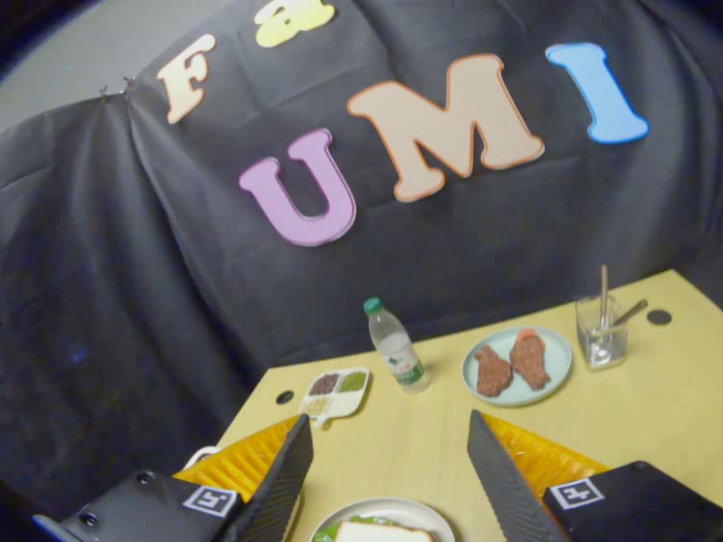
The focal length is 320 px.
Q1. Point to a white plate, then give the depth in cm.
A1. (443, 533), 24 centimetres

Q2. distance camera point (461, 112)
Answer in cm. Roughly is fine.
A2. about 58 centimetres

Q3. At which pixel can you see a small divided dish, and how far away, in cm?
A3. (335, 393), 64 centimetres

